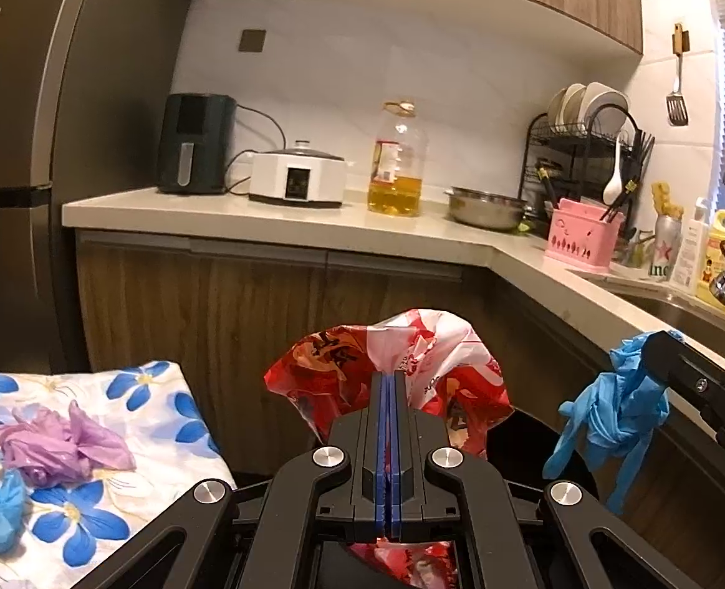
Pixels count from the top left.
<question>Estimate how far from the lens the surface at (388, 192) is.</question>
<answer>41.7 in</answer>
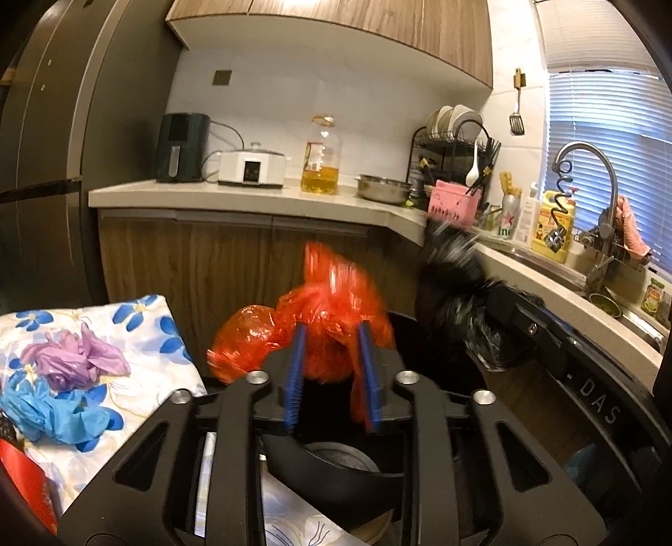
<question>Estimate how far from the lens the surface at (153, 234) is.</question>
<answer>24.7 in</answer>
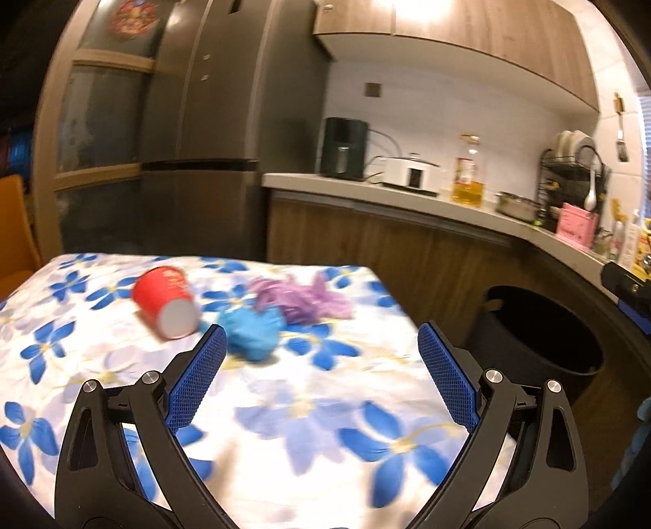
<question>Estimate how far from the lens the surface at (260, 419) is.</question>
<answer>6.5 in</answer>
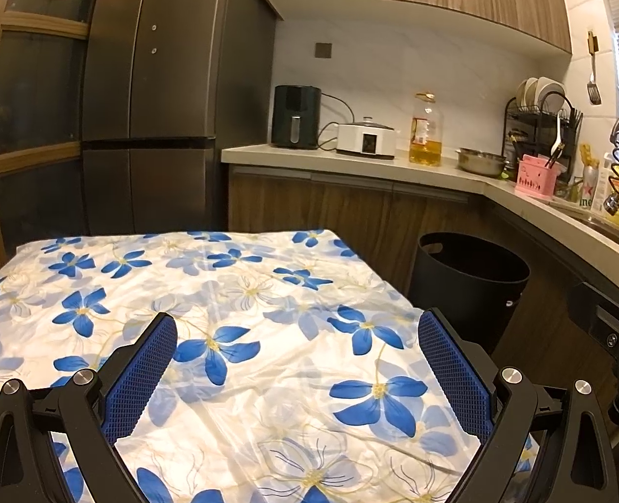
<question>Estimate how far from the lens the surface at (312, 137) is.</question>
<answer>51.4 in</answer>
